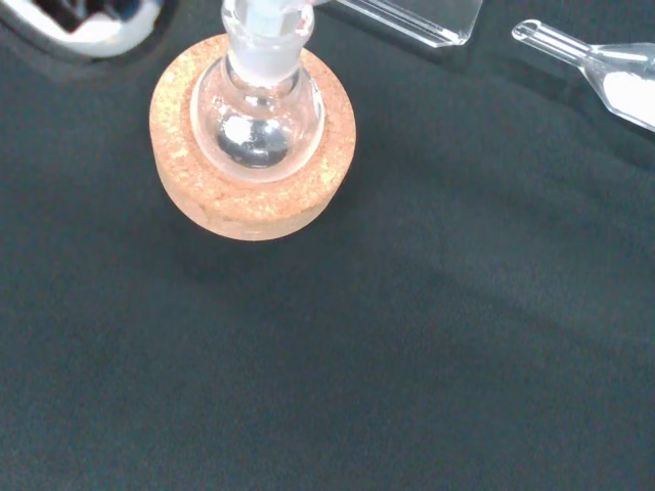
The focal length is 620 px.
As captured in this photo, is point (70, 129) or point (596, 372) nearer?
point (70, 129)

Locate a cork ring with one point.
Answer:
(254, 195)

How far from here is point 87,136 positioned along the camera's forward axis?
25.4cm

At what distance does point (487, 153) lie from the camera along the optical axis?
29.2 cm

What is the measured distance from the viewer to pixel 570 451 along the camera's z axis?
0.864 feet

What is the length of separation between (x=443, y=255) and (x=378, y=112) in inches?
2.83

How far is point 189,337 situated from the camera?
0.796 ft

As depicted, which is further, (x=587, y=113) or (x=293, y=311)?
(x=587, y=113)

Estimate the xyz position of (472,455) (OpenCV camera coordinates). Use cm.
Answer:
(5.7, 8.5, 25.4)

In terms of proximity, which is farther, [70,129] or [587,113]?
[587,113]

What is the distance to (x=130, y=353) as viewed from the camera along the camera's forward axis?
0.776ft

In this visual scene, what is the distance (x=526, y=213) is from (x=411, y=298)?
7.0cm

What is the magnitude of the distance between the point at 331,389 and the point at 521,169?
13.6cm

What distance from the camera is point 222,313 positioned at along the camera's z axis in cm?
24.7

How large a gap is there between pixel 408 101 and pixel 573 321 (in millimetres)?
124

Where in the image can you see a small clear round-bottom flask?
(262, 119)

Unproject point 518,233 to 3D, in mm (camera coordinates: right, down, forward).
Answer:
(85, -6, 284)

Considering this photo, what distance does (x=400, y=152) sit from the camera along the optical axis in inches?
11.11

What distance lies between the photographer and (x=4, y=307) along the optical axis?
23.1 cm
